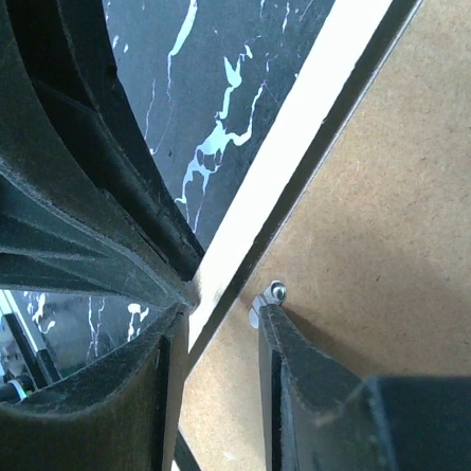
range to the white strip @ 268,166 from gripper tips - 0.049 m
